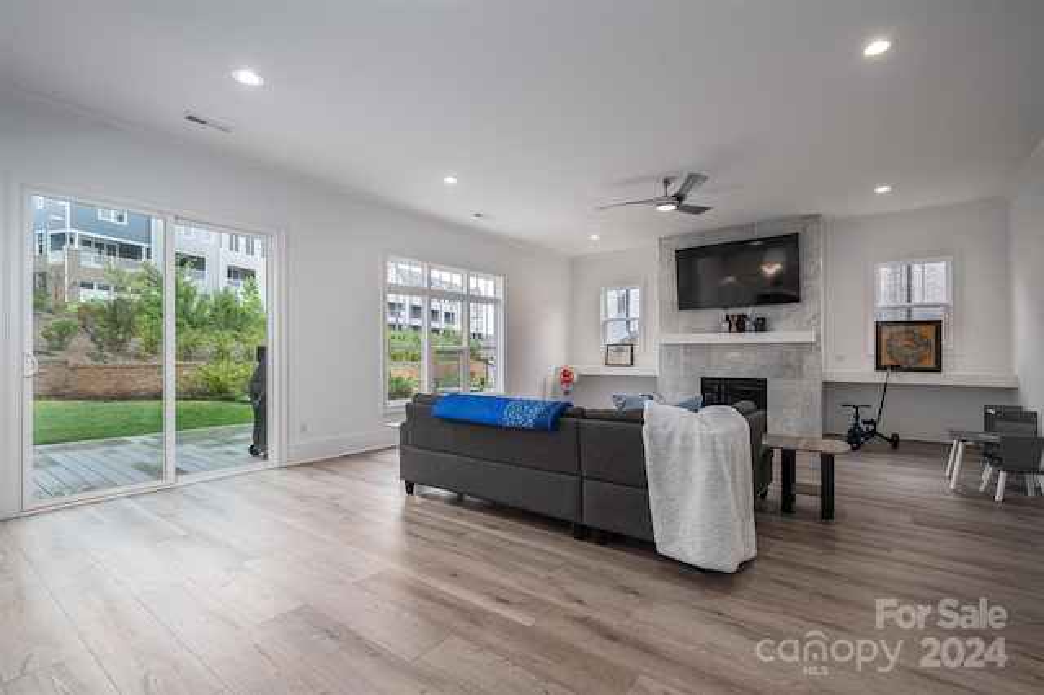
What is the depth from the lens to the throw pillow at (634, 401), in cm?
341.8
